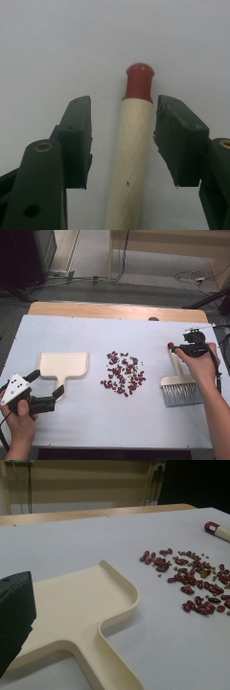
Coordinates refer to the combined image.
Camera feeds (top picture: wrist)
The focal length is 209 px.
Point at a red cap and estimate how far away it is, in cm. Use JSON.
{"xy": [139, 81], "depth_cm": 14.9}
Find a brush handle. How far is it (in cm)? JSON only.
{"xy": [131, 148], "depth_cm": 13.7}
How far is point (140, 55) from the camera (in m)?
0.18
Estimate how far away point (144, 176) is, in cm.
14.9
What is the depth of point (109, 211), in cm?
13.4
